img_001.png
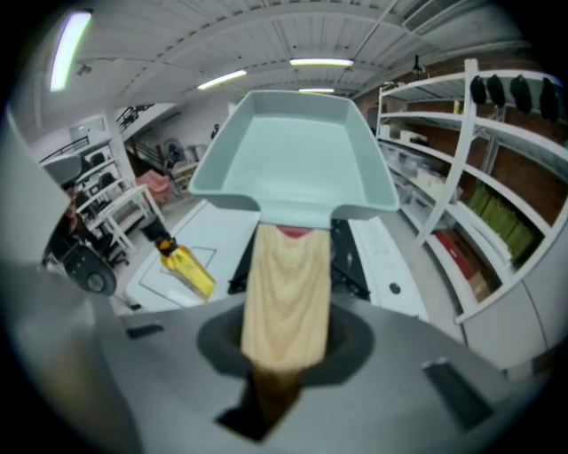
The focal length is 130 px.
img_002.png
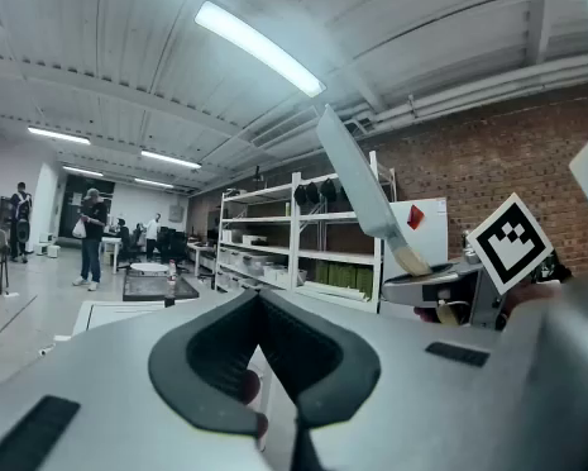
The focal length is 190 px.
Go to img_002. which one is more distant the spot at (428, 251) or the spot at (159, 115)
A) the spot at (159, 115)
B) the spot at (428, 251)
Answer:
A
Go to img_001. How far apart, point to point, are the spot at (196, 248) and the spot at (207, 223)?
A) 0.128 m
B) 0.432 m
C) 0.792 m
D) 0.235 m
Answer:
A
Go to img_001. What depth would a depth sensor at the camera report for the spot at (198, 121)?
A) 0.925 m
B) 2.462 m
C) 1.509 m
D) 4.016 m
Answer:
D
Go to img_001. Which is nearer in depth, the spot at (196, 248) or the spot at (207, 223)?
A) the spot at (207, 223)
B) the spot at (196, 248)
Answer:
B
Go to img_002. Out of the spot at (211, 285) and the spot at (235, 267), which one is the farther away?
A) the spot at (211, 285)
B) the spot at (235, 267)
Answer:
A
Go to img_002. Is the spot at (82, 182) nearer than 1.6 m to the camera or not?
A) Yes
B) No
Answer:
B
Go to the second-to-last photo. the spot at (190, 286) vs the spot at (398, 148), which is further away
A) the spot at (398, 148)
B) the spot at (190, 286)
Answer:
A
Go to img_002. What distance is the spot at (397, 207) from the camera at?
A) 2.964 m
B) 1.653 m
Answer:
B
